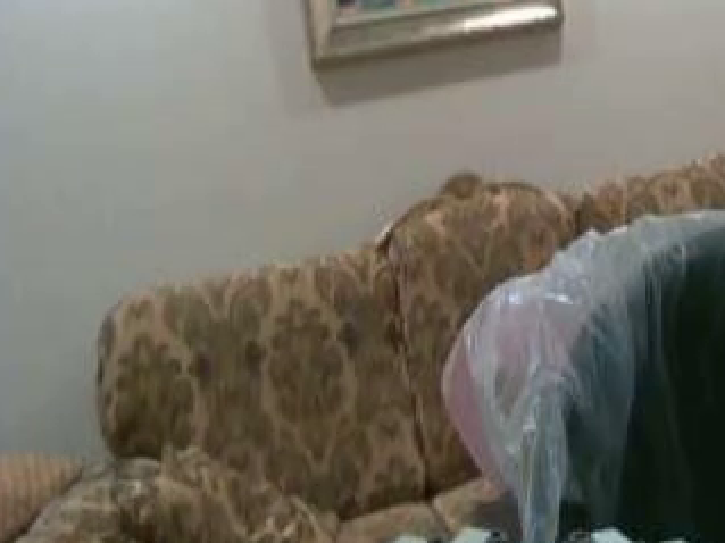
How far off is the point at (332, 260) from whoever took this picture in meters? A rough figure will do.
2.0 m
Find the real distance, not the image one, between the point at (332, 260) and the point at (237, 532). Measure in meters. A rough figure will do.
0.6 m
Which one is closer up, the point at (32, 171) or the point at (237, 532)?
The point at (237, 532)
